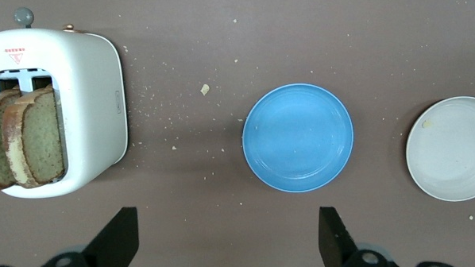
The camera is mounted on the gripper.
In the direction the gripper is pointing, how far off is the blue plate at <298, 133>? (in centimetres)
39.7 cm

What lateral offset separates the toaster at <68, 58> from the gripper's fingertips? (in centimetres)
21.9 cm to the left

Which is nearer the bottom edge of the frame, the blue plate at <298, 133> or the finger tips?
the finger tips

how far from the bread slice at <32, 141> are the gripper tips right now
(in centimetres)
28.8 cm

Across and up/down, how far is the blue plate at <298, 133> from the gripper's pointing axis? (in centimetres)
10.0 cm to the right; 3.8 cm down

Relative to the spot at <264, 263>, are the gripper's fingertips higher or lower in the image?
higher

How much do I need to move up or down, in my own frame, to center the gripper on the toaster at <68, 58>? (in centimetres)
9.1 cm up

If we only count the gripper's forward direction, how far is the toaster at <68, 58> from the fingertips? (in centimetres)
23.2 cm

